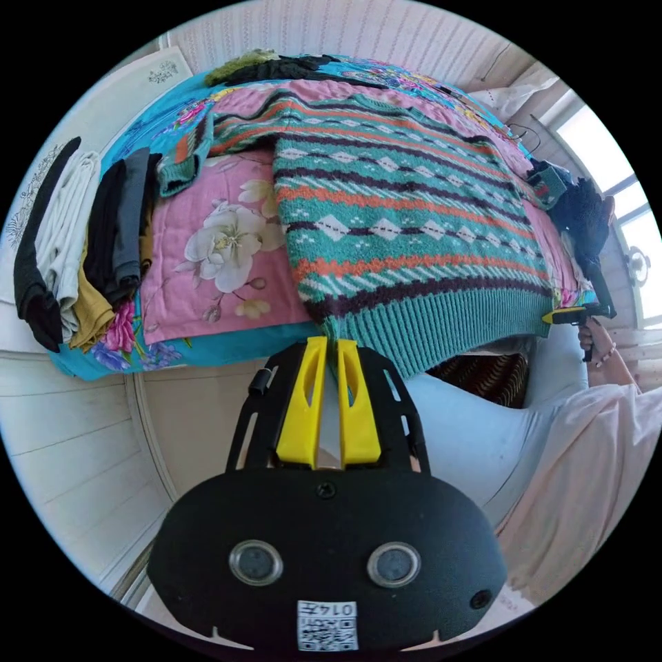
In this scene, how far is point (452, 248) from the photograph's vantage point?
0.806ft

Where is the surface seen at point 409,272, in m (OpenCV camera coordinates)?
(0.098, -0.084, 0.231)

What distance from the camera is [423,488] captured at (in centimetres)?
4.4

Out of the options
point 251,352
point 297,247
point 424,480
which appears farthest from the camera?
point 251,352

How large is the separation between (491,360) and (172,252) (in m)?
0.751

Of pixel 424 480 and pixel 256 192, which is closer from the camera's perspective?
pixel 424 480

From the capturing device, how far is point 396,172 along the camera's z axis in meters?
0.248

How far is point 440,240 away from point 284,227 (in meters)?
0.223

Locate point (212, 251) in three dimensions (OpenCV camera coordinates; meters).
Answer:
(-0.161, -0.114, 0.212)

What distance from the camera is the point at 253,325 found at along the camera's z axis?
0.803ft

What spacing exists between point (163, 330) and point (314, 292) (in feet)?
0.756

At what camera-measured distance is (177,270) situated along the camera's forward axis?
0.677ft

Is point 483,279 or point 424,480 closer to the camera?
point 424,480

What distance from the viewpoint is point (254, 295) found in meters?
0.230

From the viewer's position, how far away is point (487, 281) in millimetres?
252

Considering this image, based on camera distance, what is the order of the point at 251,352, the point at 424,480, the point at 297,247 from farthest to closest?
1. the point at 251,352
2. the point at 297,247
3. the point at 424,480

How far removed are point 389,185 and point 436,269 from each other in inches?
6.15

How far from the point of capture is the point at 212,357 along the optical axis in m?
0.271

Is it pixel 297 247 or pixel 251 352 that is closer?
pixel 297 247

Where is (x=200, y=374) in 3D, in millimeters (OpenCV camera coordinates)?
(-626, 173, 778)

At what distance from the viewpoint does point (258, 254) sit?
8.78 inches

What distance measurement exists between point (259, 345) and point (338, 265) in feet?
0.528

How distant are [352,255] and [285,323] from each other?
0.122 meters
